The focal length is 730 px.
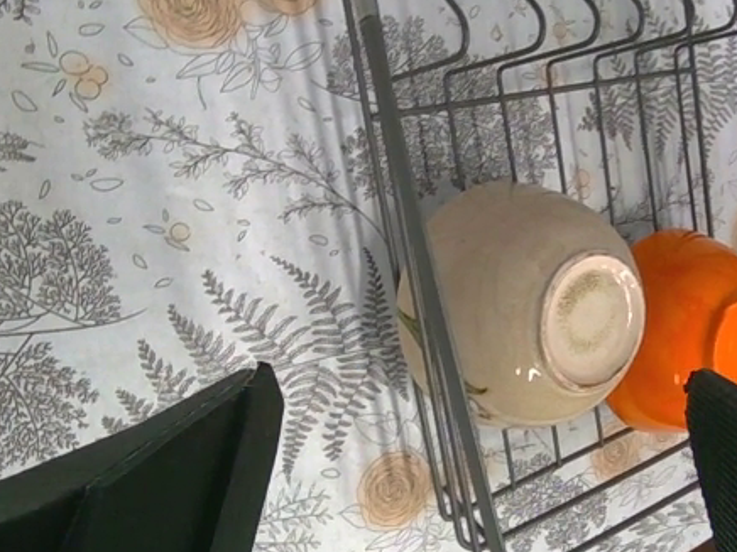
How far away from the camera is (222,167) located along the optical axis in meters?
0.32

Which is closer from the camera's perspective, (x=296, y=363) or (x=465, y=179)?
(x=296, y=363)

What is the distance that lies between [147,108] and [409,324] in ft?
0.45

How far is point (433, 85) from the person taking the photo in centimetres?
35.0

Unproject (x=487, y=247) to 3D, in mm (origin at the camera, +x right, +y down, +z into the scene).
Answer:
(48, -11, 286)

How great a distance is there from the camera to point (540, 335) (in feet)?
0.91

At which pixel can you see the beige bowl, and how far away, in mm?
(521,303), 281 mm

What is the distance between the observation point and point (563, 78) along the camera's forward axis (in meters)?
0.38

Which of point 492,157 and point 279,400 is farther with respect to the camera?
point 492,157

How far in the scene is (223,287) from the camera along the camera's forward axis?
0.32m

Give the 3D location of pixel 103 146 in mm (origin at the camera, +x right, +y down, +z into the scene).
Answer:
(-99, -50, 297)

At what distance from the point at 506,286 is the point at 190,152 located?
0.14 metres

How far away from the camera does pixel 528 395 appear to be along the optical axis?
28.9 cm

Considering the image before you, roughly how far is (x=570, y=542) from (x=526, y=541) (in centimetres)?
3.3

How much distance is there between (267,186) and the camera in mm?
323

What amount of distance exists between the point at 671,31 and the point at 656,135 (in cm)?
6.3

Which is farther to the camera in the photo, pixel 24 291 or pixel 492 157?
pixel 492 157

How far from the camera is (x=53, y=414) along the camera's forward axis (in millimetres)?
298
